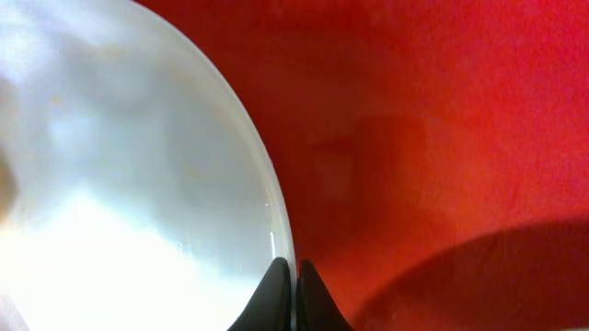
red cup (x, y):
Not in the image
pixel of the red tray floor:
442,138
pixel of the white plate:
121,184
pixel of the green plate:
Green plate not found
